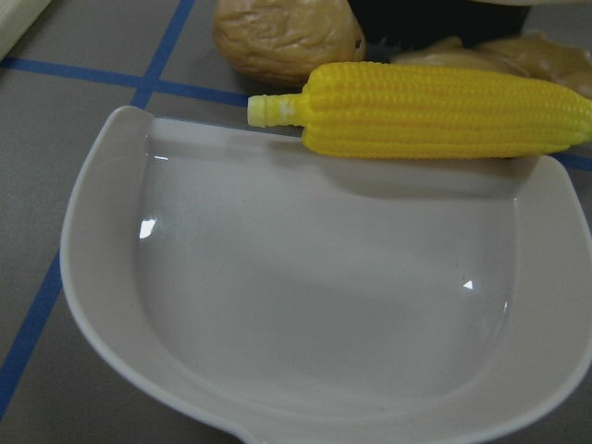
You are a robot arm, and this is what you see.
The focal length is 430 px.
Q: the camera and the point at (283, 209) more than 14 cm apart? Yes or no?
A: Yes
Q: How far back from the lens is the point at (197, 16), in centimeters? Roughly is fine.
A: Depth: 31 cm.
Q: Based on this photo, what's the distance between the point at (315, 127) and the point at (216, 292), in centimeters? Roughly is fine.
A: My estimate is 9 cm.
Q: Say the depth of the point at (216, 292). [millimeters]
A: Around 208 mm.
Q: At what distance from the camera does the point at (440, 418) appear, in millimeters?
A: Somewhere near 179 mm.
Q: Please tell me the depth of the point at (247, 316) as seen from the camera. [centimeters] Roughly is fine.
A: 20 cm, roughly.
